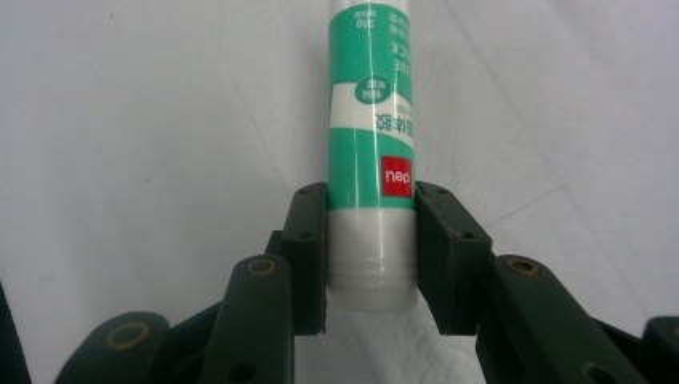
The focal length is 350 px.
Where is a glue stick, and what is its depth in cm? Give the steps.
Location: (370, 165)
Opposite edges: (329, 156), (412, 156)
Span in the image = 412 − 329 = 83 px
Actual span ≈ 1.9 cm
Depth = focal length × actual span ÷ span in the image = 350 × 1.9 ÷ 83 = 8.0 cm
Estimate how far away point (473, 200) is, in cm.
12.8
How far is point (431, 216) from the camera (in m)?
0.08
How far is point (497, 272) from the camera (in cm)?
6.6
